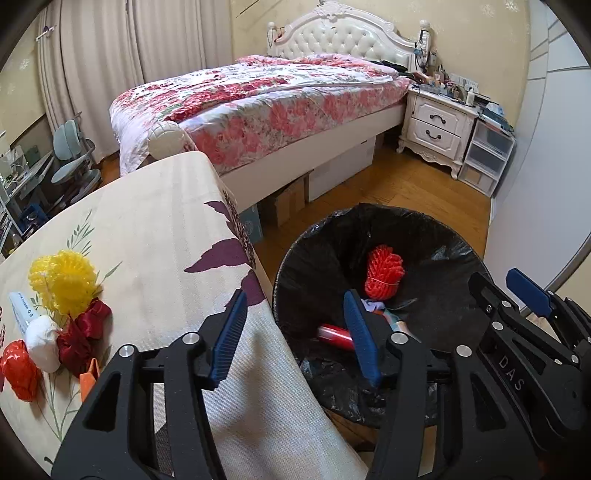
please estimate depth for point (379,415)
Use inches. 5.3 in
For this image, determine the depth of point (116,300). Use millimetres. 130 mm
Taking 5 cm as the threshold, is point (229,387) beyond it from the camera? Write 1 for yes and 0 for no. 1
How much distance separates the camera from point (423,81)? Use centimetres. 124.1 cm
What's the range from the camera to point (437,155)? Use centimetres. 137.8 cm
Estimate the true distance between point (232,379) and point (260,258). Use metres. 0.862 m
